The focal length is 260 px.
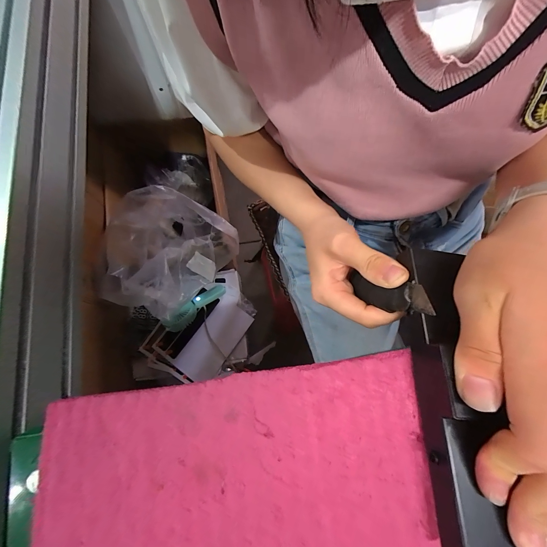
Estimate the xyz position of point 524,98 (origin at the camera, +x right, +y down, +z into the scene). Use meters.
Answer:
(0.167, -0.116, 0.171)

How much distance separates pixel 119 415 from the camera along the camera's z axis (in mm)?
156

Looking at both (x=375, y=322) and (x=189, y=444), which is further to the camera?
(x=375, y=322)

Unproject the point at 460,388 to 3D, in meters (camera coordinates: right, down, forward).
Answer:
(0.097, 0.060, 0.133)

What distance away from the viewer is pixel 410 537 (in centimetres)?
14.1

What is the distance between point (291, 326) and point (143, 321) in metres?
0.508

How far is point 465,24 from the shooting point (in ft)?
0.474

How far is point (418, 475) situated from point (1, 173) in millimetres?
356

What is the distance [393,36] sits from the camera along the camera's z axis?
15.6 centimetres

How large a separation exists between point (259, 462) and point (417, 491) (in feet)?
0.299

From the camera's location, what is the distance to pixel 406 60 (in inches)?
6.46

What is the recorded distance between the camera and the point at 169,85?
2.392 ft

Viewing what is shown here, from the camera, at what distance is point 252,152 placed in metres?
0.311

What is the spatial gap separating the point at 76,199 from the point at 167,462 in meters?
0.263

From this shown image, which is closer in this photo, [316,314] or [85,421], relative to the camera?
[85,421]

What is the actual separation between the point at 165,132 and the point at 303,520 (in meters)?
0.947

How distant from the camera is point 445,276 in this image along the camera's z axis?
0.551 feet

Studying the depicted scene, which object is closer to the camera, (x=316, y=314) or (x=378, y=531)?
(x=378, y=531)

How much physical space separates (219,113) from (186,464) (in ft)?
0.912

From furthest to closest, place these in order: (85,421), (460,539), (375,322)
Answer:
1. (375,322)
2. (85,421)
3. (460,539)

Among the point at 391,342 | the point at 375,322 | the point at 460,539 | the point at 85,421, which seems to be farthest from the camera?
the point at 391,342

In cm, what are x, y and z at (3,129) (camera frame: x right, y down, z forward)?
(-22.2, -11.9, 21.2)

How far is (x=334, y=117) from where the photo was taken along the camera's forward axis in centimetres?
20.9
